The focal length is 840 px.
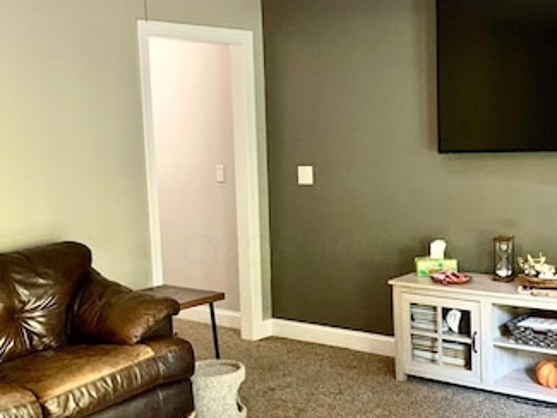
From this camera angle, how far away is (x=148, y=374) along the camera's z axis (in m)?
3.75

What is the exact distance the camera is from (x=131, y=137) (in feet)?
16.4

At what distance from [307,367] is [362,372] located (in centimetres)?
35

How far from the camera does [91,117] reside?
4.78m

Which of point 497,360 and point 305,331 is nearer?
point 497,360

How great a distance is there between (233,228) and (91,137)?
1588 mm

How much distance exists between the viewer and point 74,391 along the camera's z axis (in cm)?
344

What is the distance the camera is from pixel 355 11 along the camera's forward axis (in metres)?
5.29

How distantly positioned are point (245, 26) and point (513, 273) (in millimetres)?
2411

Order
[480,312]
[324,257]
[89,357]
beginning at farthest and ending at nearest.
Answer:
[324,257] > [480,312] > [89,357]

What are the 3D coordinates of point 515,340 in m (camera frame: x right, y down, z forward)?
(1.23, 0.68, 4.33)

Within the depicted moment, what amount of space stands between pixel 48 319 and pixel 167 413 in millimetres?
744

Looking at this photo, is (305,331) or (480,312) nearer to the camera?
(480,312)

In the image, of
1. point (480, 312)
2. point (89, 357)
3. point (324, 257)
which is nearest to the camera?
point (89, 357)

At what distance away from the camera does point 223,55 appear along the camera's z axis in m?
5.97

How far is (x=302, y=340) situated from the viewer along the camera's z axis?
5.77 metres

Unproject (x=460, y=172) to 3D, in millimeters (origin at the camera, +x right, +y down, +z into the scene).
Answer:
(1058, -213, 4910)

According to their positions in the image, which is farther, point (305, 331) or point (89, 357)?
point (305, 331)

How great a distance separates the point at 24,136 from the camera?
449 centimetres

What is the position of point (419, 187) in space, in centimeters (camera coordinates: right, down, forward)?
(85, -13, 510)

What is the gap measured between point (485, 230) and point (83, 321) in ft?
7.56

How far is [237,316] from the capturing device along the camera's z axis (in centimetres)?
611

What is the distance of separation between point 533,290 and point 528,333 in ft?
0.72
